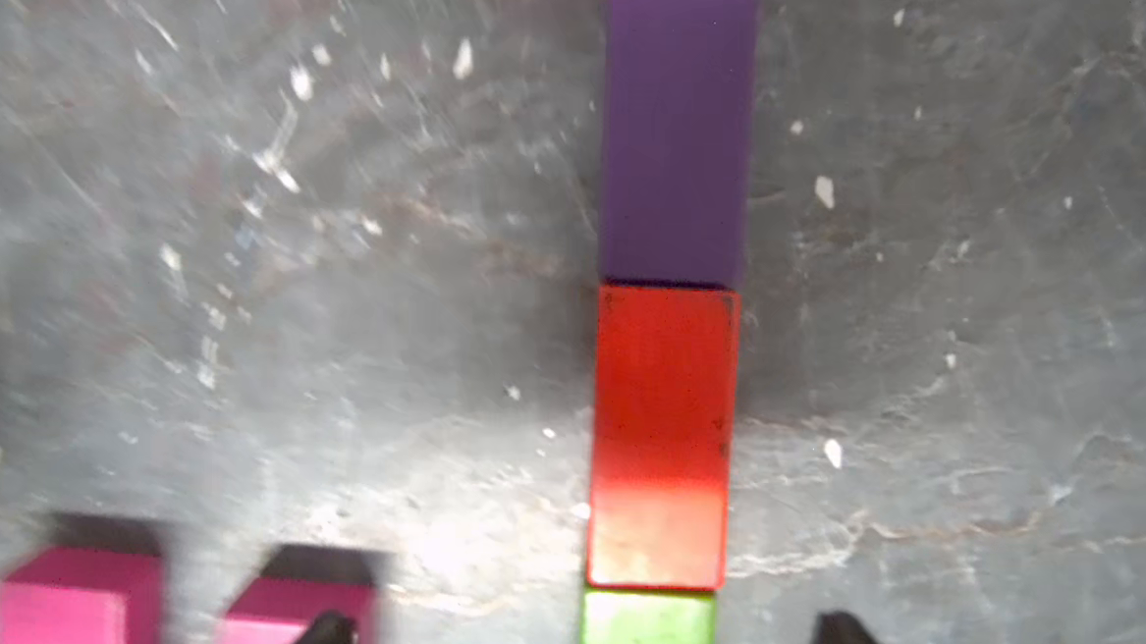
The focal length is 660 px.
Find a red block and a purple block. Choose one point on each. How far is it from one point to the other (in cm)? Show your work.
Red block: pixel (664, 330), depth ≈ 13.7 cm
Purple block: pixel (683, 3), depth ≈ 13.1 cm
Offset across the image ≈ 6.1 cm
Depth offset = 13.7 - 13.1 = 0.6 cm
Total distance = √(offset across the image² + depth offset²) = √(6.1² + 0.6²) = 6.1 cm
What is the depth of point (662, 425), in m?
0.14
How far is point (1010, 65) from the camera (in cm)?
14.6
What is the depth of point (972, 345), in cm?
15.2
